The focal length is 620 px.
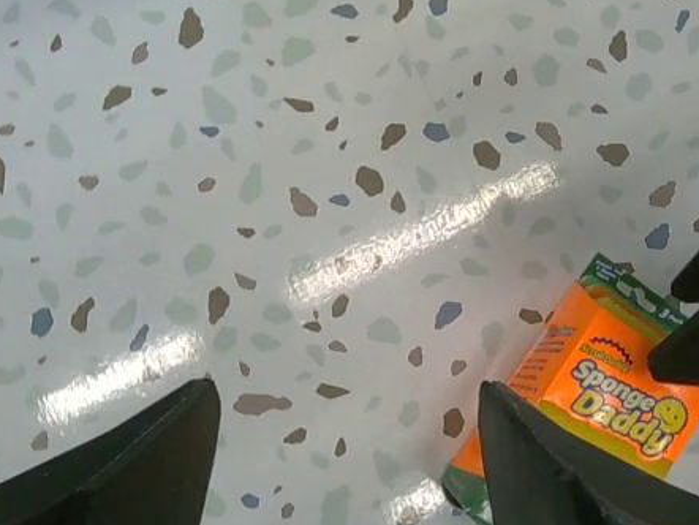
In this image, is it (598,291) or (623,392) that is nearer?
(623,392)

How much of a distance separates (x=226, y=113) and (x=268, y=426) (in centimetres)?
17.9

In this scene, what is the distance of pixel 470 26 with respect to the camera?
0.374 metres

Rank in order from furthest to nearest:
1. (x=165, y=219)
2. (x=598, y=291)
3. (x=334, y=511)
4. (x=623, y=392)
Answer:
(x=165, y=219) → (x=334, y=511) → (x=598, y=291) → (x=623, y=392)

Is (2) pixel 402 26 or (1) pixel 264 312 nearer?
(1) pixel 264 312

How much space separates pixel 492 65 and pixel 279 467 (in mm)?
263

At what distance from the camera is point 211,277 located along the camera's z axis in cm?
34.7

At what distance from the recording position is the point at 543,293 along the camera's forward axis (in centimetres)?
34.9

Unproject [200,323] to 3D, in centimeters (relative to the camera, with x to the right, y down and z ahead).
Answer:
(-8.2, 3.4, 34.3)

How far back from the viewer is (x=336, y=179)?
1.172 ft

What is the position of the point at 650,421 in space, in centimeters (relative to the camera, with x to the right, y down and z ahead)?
(13.7, 7.2, 27.0)

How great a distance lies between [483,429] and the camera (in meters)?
0.139

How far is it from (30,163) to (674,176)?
37.4 centimetres

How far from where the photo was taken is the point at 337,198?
1.167 ft

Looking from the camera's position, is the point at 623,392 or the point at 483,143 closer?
the point at 623,392

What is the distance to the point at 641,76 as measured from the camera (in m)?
0.372

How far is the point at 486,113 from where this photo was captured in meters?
0.366

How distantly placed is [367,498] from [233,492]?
0.238 ft

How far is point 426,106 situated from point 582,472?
1.002ft

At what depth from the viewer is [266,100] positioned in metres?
0.364

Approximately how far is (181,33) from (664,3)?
0.297 meters

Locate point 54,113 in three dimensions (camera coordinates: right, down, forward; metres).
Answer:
(-0.167, -0.084, 0.360)

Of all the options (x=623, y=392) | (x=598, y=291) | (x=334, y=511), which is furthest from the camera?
(x=334, y=511)
